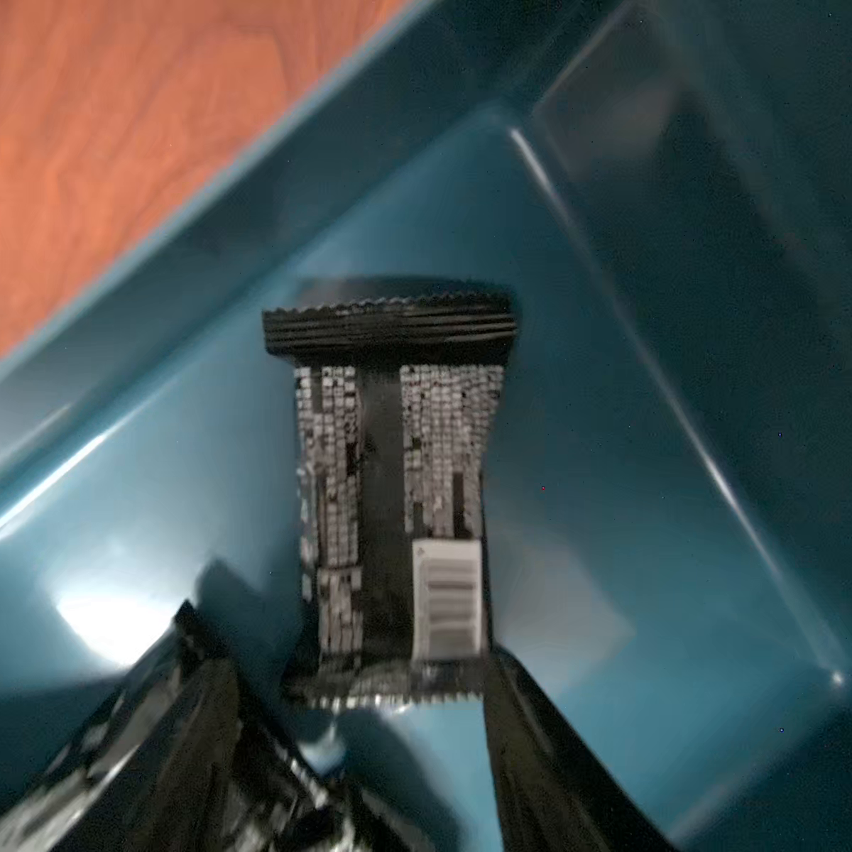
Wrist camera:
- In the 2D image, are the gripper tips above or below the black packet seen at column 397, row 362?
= below
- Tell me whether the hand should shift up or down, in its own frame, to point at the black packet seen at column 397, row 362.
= up
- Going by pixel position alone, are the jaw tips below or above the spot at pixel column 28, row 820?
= above
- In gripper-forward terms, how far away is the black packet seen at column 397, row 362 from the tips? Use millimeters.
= 38
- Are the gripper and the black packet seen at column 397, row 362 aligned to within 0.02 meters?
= nope
